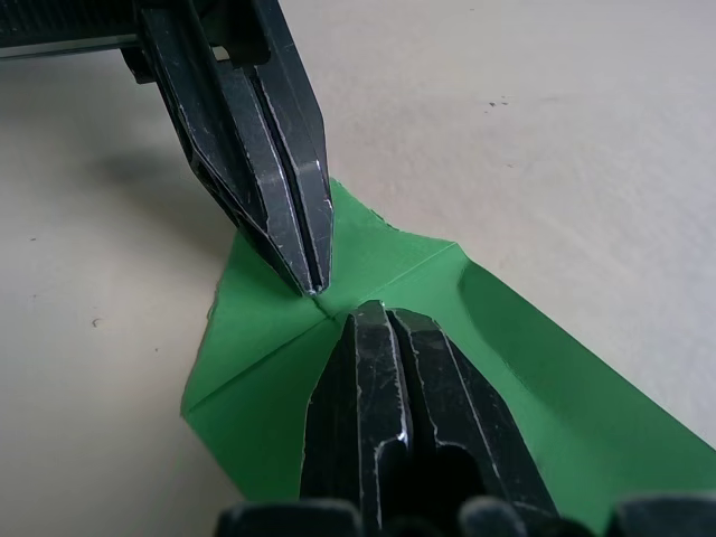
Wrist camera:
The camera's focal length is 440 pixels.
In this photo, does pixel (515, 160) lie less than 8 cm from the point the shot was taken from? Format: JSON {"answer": false}
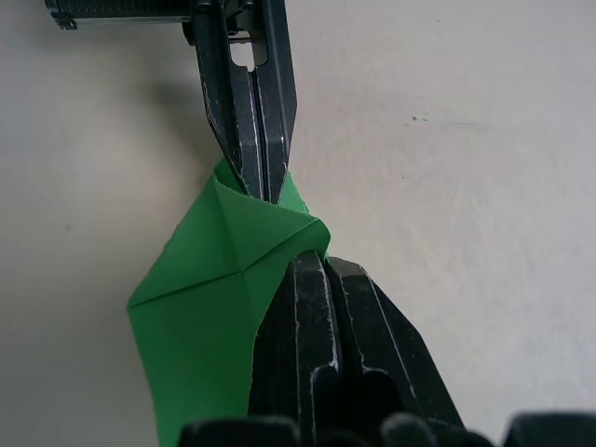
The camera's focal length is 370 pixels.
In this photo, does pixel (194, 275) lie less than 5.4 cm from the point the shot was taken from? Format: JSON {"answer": false}
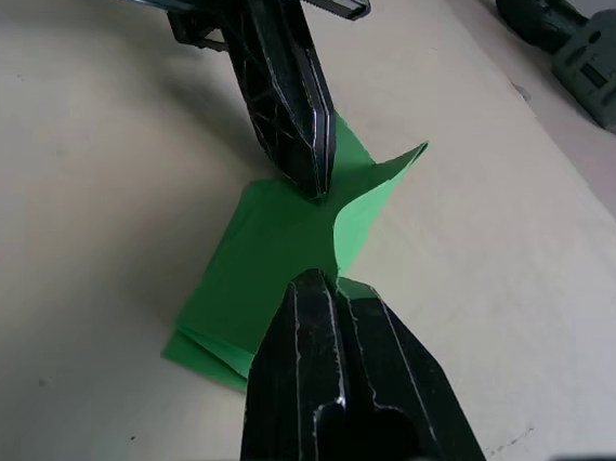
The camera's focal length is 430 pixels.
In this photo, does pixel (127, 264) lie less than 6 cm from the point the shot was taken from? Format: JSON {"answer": false}
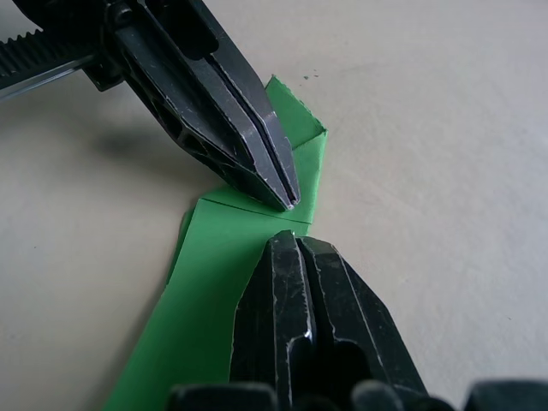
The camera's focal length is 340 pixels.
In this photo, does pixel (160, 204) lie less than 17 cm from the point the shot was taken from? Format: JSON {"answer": true}
